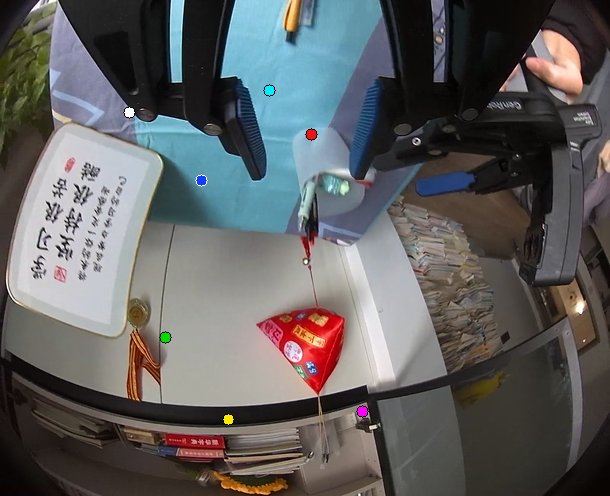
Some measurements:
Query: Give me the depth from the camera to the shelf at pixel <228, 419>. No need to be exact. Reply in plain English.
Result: The camera depth at the shelf at pixel <228, 419> is 36 cm.
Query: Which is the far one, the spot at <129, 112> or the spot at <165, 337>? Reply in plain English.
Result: Of the spot at <129, 112> and the spot at <165, 337>, the more remote from the camera is the spot at <165, 337>.
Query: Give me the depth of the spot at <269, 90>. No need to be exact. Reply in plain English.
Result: The camera is separated from the spot at <269, 90> by 23 cm.
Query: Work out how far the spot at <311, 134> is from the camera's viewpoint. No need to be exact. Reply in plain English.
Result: The distance from the camera to the spot at <311, 134> is 27 cm.
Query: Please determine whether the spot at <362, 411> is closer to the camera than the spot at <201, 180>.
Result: Nope.
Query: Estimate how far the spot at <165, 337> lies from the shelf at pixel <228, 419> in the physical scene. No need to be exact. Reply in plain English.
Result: Straight-line distance, the shelf at pixel <228, 419> to the spot at <165, 337>: 22 cm.
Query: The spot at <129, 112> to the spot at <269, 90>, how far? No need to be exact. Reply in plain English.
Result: Measured point to point, the spot at <129, 112> and the spot at <269, 90> are 18 cm apart.
